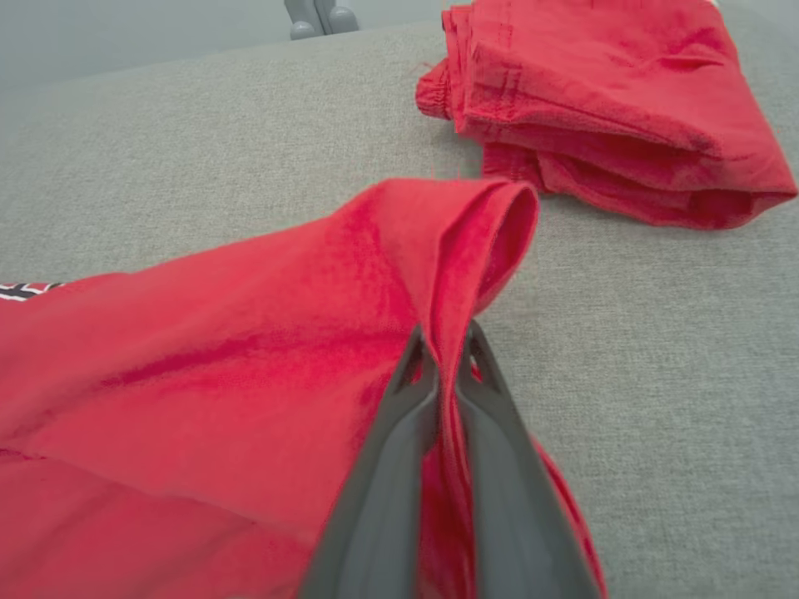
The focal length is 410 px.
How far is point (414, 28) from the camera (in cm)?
30.0
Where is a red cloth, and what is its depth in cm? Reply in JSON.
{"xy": [592, 86], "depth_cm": 14.7}
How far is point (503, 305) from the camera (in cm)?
17.6
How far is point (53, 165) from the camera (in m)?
0.27
